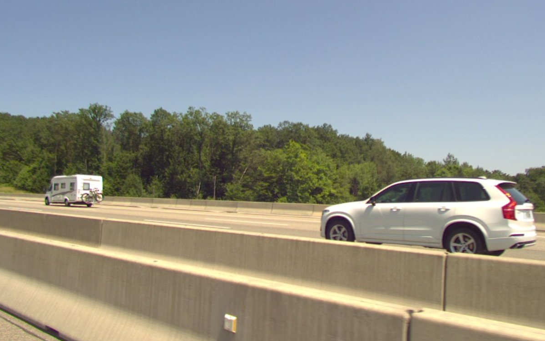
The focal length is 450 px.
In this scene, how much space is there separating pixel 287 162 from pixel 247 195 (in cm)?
927

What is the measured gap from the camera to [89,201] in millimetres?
35208

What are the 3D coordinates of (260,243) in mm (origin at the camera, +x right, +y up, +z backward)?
(-335, -1926, -12372)

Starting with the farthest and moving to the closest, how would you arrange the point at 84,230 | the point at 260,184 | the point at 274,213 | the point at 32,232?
the point at 260,184 > the point at 274,213 > the point at 32,232 > the point at 84,230

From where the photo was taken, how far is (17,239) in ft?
32.9

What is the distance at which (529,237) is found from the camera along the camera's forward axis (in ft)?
27.3

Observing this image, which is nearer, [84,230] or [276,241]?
[84,230]

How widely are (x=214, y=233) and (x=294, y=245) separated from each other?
4.36 metres

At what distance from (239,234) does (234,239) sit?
193 cm

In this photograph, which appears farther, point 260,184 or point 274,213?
point 260,184

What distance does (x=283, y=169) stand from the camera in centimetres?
7737

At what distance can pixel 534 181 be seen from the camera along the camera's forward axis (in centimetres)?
852

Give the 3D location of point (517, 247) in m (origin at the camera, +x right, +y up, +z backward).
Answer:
(4.57, -1.39, -8.41)

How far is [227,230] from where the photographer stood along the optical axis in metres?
17.1

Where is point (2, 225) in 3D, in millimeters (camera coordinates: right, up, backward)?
(-6557, -1301, -10956)

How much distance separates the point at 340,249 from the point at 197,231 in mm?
6503

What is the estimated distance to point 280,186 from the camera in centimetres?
7707

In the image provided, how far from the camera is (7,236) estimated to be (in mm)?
10403

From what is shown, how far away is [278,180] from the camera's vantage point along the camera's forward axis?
7919 centimetres

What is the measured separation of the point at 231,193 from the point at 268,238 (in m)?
66.4

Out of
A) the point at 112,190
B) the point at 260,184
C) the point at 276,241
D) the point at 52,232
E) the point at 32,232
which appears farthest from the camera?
the point at 260,184

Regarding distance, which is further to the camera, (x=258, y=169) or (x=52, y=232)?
(x=258, y=169)

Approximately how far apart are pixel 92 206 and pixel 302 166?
38413 mm
